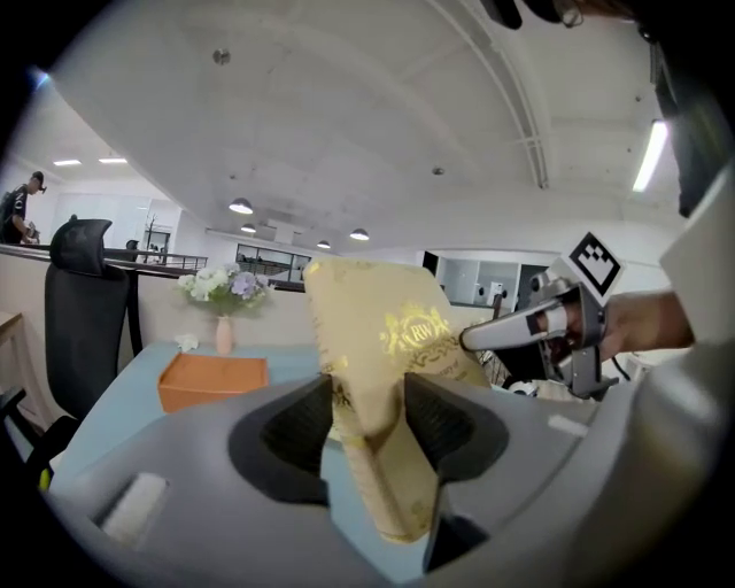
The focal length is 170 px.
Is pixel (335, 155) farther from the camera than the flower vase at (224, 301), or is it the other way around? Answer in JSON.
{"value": "pixel (335, 155)"}

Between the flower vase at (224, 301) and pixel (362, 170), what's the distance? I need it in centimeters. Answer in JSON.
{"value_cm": 385}

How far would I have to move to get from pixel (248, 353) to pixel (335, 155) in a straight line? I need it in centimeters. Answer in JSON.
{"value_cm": 372}

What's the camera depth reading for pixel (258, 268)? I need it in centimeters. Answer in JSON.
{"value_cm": 612}

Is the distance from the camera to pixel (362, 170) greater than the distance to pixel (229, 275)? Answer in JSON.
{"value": true}

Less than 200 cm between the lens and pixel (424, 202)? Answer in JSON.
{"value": false}

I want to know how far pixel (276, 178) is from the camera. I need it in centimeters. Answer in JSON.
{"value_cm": 343}

